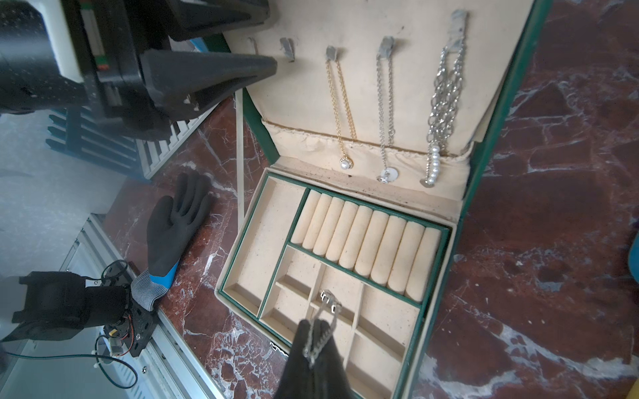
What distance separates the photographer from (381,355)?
0.677ft

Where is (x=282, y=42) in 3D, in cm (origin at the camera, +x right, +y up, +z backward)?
(-2.4, 12.0, -18.1)

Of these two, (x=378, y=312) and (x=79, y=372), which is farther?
(x=79, y=372)

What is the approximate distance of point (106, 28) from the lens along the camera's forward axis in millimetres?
114

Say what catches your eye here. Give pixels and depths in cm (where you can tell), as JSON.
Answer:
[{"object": "jewelry box", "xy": [273, 225], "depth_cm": 29.3}, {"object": "jewelry chain", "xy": [326, 307]}]

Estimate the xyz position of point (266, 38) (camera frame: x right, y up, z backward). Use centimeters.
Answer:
(-3.8, 12.7, -18.8)

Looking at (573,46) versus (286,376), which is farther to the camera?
(573,46)

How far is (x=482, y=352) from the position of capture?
20.9 cm

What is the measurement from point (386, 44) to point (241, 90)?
157mm

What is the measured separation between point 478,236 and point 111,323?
1.912 ft

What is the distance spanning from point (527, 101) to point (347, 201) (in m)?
0.223

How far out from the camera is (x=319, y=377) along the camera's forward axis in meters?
0.065

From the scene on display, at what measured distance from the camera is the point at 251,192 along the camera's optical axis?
38.2 centimetres

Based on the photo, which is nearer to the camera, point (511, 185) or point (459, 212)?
point (459, 212)

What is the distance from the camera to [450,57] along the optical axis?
133 millimetres

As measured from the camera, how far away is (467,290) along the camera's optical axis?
225 mm

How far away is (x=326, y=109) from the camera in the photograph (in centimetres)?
21.1

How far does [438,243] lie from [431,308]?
0.168 ft
